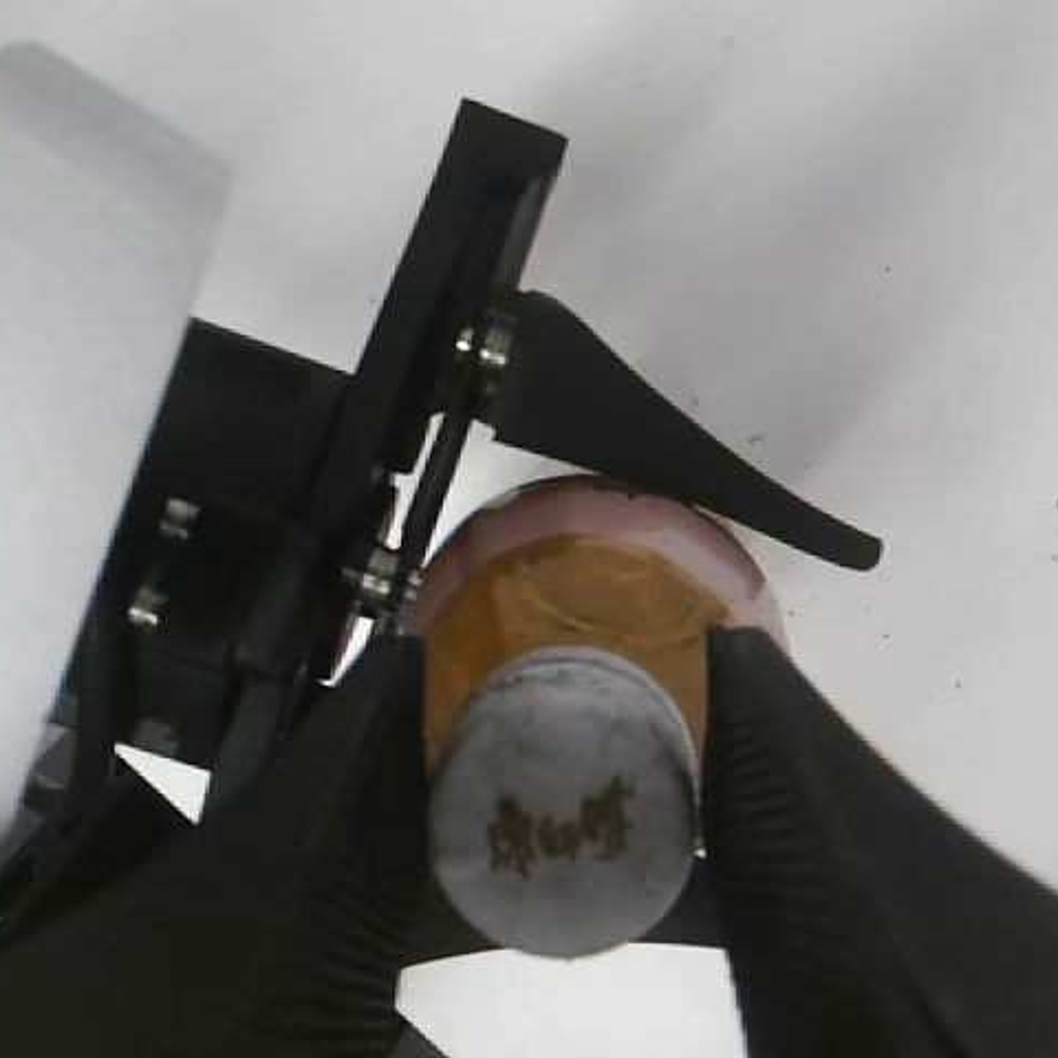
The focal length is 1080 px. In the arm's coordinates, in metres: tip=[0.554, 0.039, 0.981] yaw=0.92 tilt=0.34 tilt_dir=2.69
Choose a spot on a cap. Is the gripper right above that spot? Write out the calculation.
Cap: at (563, 827)
Going straight down, the gripper lands at: (570, 715)
Error right in the image ≈ 0.000 m
Error up in the image ≈ -0.008 m
Image right, in the arm's axes = (cos(yaw), sin(yaw)) = (cos(0.92), sin(0.92)) = (0.606, 0.796)
Image up, in the arm's axes = (-sin(yaw), cos(yaw)) = (-0.796, 0.606)
Move = error right × image right + error up × image up = 0.000 × (0.606, 0.796) + (-0.008) × (-0.796, 0.606) = (0.006, -0.005) m
New position = tip + move = (0.554, 0.039) + (0.006, -0.005) = (0.560, 0.034) m
Distance to move = √(0.006² + (-0.005)²) = 0.008 m
Lined up (within 0.02 m)? 0.008 < 0.02, so yes
